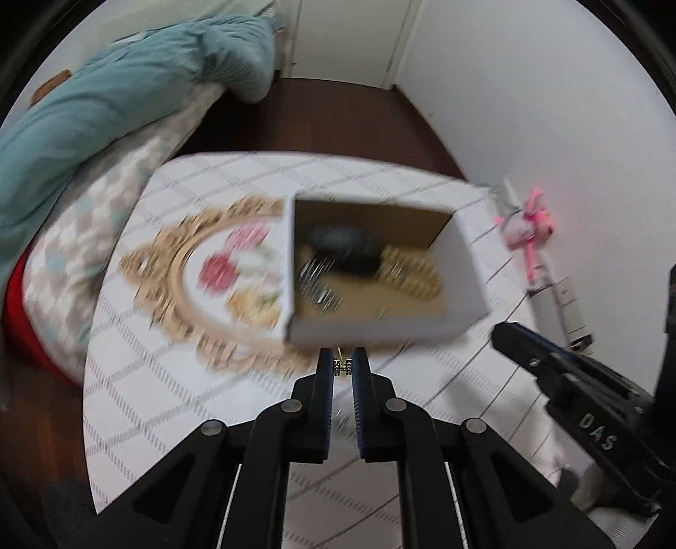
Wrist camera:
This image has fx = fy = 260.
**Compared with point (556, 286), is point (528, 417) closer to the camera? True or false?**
True

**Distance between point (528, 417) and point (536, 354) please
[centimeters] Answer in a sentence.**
The direct distance between point (528, 417) and point (536, 354) works out to 22 centimetres.

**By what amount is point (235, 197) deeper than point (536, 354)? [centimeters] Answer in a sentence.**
The camera's distance to point (235, 197) is greater than its distance to point (536, 354) by 19 centimetres.

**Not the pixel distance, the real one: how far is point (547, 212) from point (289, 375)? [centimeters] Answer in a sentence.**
The vector from point (547, 212) to point (289, 375) has a length of 91 centimetres.

